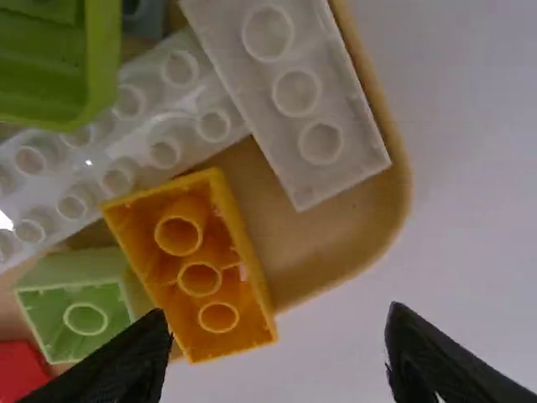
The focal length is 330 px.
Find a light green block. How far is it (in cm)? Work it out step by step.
Location: (80, 311)
Edge pixels: (29, 324), (131, 275)
Size in the image = √((131 - 29)² + (324 - 275)²) = 113 px
Physical size ≈ 3.5 cm
Depth = focal length × physical size / size in the image = 330 × 3.5 / 113 = 10.2 cm
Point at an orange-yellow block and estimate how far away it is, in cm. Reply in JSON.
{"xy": [200, 267], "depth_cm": 10.3}
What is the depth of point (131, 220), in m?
0.091
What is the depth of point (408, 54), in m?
0.101
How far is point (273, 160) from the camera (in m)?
0.097
